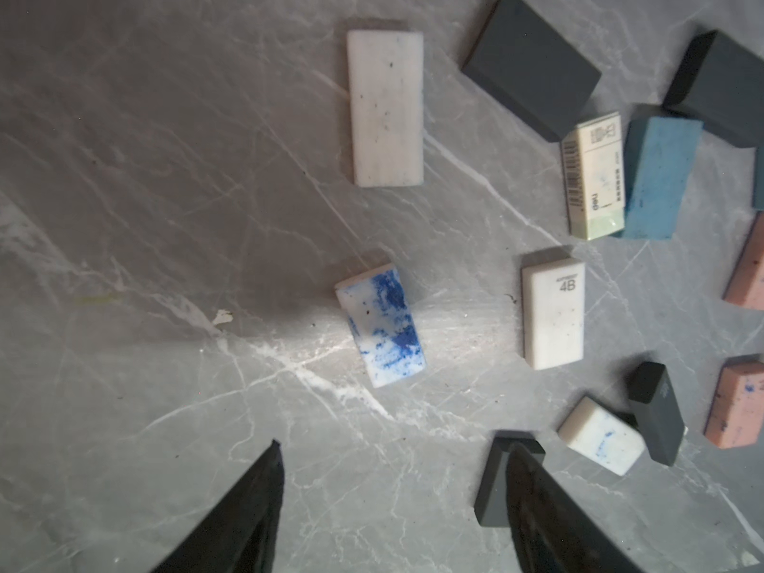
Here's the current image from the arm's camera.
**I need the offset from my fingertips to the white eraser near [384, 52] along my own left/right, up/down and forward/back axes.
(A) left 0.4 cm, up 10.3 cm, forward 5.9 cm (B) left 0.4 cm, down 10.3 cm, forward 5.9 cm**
(A)

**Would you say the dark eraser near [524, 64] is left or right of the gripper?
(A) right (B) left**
(A)

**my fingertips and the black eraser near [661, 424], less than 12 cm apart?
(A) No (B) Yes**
(A)

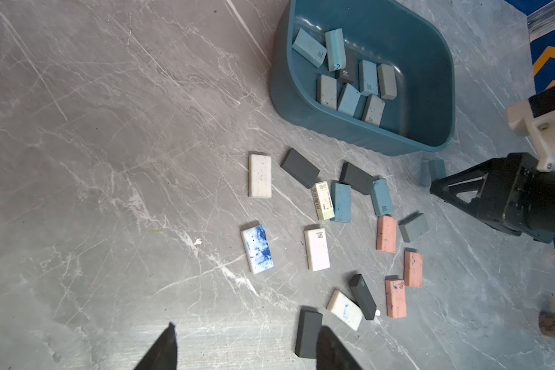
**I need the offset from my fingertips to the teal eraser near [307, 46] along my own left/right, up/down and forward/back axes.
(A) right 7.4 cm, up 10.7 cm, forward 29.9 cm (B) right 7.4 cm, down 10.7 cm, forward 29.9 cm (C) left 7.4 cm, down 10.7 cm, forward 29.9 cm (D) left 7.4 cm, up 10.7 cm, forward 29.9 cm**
(A)

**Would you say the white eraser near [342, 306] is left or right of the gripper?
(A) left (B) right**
(B)

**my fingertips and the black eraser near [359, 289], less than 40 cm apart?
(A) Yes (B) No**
(A)

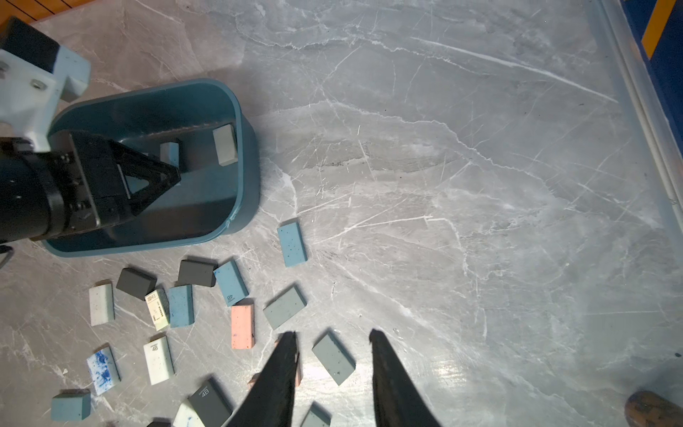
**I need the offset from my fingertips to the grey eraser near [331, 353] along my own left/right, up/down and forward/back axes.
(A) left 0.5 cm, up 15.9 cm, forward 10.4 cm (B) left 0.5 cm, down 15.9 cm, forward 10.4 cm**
(B)

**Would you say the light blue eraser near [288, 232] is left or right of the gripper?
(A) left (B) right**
(A)

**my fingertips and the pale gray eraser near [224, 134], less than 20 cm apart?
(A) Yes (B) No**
(B)

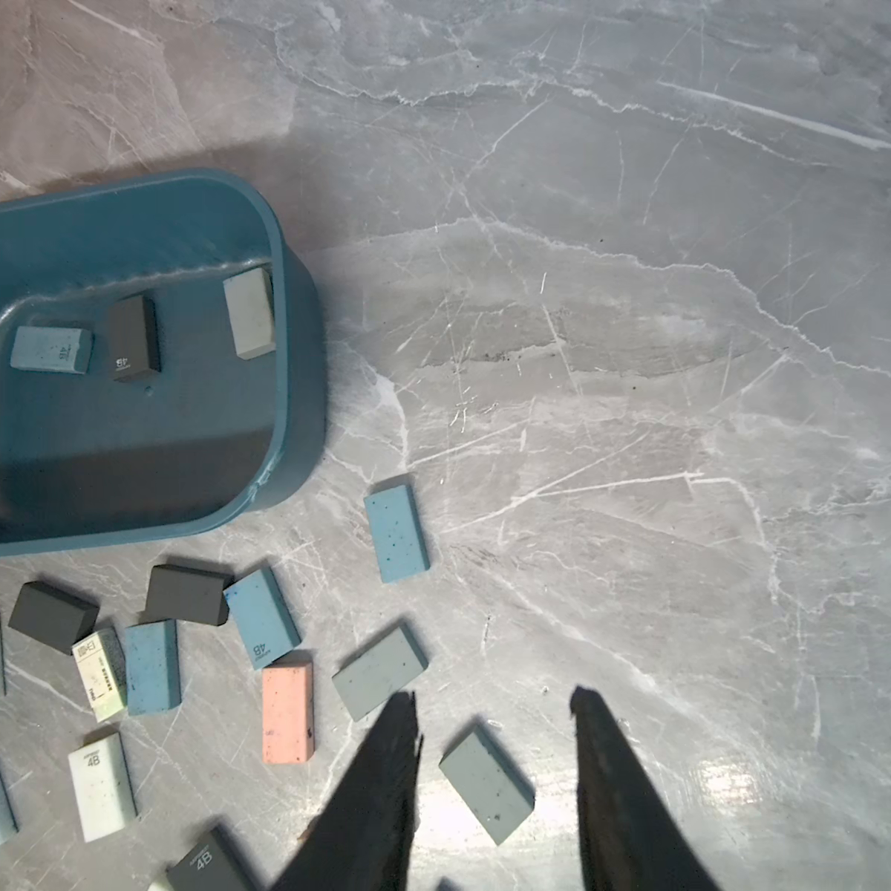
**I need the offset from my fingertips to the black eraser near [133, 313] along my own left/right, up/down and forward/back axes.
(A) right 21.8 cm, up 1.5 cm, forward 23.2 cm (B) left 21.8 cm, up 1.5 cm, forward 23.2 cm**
(B)

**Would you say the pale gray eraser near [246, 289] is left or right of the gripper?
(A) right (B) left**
(B)

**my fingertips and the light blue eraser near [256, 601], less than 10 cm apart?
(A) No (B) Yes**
(A)

